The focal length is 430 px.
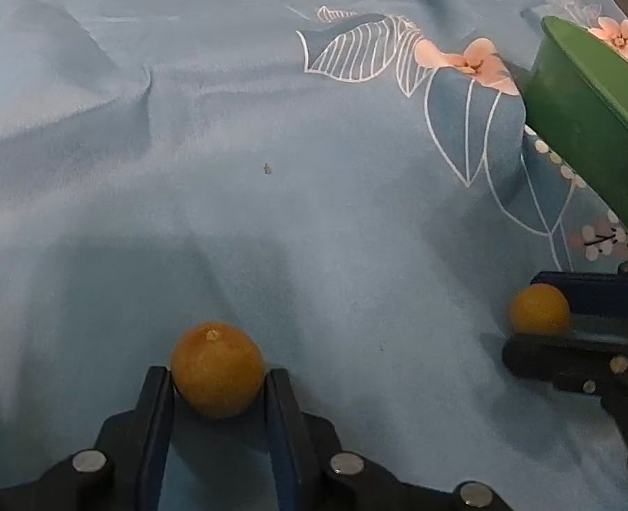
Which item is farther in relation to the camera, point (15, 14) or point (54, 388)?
point (15, 14)

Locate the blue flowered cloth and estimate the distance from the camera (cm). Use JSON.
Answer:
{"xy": [83, 151], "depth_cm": 14.3}

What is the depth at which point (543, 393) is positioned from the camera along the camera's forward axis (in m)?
0.152

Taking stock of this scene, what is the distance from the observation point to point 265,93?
18.9 cm

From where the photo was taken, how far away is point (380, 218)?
18.1 centimetres

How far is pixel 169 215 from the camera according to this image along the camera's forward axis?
154 millimetres

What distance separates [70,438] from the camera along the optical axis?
0.327ft

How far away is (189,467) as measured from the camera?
10.7 centimetres

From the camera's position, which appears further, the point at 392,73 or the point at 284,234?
the point at 392,73

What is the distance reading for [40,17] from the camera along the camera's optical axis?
0.177 meters

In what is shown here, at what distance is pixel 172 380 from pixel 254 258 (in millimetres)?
58

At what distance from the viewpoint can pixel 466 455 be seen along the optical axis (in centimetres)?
13.1

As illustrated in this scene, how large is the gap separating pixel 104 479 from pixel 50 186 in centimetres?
11.7

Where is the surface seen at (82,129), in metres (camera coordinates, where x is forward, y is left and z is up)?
(0.140, 0.085, 0.049)

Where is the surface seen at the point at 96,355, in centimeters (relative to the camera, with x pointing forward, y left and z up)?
(11.7, 6.6, -3.1)

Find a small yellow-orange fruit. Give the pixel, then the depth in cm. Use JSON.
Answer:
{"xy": [218, 371], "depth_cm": 10.5}

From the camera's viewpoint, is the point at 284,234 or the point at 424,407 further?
the point at 284,234

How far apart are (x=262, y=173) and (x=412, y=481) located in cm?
13.2

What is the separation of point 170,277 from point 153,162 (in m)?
0.053
